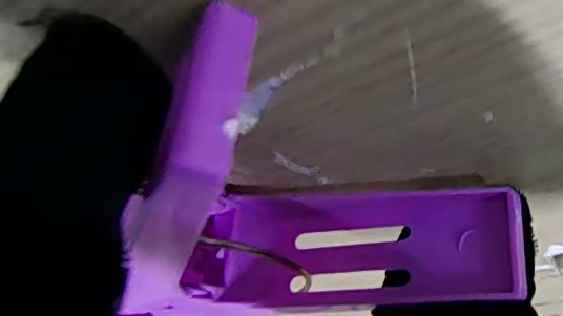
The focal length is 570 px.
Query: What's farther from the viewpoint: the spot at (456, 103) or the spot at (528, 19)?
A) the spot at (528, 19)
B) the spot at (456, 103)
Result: B)
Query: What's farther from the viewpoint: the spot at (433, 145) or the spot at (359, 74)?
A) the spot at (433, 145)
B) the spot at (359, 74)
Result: A)
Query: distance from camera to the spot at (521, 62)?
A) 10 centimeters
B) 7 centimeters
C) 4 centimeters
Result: A)
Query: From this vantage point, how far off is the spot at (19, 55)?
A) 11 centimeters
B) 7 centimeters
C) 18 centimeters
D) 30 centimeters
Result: A)
